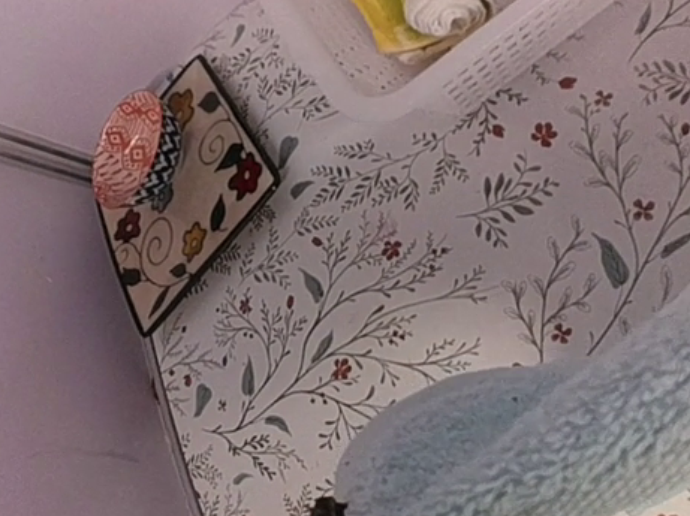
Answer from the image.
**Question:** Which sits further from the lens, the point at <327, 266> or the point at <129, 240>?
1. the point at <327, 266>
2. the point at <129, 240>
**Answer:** 2. the point at <129, 240>

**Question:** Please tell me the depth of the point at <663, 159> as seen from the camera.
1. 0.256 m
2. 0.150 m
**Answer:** 1. 0.256 m

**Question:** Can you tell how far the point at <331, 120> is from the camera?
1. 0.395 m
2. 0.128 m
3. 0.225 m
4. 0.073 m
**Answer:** 1. 0.395 m

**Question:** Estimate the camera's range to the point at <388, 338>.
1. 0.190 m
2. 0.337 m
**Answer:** 2. 0.337 m

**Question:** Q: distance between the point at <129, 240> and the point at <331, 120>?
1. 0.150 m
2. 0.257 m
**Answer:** 2. 0.257 m

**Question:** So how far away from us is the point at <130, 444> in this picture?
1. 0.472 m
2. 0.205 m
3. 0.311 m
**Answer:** 1. 0.472 m

